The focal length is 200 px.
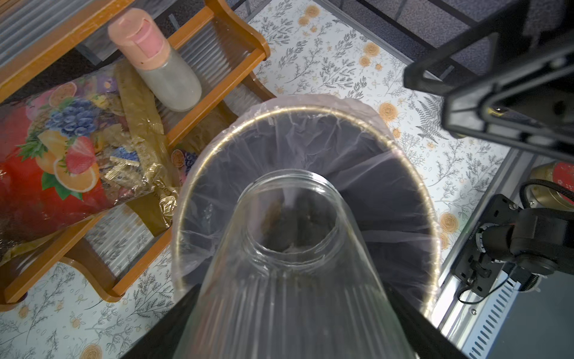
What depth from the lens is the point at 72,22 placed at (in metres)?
0.18

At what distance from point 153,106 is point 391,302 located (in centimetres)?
36.6

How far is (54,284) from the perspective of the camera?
1.322 ft

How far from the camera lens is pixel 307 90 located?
510 millimetres

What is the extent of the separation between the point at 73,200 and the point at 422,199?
15.08 inches

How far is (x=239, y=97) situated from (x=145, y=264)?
0.39m

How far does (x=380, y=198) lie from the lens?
223 millimetres

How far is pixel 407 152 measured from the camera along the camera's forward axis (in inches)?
18.44

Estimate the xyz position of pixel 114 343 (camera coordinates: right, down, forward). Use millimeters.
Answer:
(-331, 292, 379)

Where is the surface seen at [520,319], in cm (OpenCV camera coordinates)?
(43.4, 24.9, 37.8)

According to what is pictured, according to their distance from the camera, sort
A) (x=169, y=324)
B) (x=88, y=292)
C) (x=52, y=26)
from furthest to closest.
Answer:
(x=88, y=292) > (x=52, y=26) > (x=169, y=324)

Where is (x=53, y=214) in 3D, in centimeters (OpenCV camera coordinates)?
(-28.3, 4.1, 24.0)

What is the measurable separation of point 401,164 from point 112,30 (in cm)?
32.1

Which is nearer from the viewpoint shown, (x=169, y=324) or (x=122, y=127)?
(x=169, y=324)

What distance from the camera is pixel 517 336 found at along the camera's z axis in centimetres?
37.2

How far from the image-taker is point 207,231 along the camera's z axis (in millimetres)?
187

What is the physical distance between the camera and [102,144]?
252 mm

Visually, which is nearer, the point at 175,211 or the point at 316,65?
the point at 175,211

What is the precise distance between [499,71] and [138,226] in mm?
550

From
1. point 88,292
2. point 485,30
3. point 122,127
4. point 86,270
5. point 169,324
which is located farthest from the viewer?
point 88,292

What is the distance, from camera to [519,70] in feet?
0.23

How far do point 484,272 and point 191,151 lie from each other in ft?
2.03

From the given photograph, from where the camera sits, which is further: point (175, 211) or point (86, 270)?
point (86, 270)
